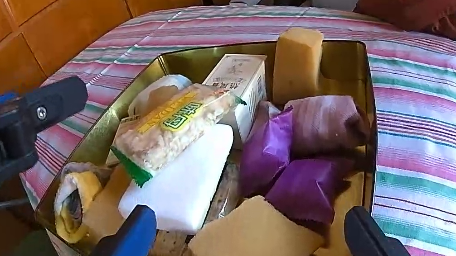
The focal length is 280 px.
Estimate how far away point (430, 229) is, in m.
0.17
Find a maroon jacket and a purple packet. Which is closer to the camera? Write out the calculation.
Maroon jacket: pixel (453, 6), depth ~ 28.6 cm
Purple packet: pixel (267, 149), depth ~ 20.5 cm
Comparison: 20.5 < 28.6
Closer: purple packet
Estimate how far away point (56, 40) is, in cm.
67.1
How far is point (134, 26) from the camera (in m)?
0.67
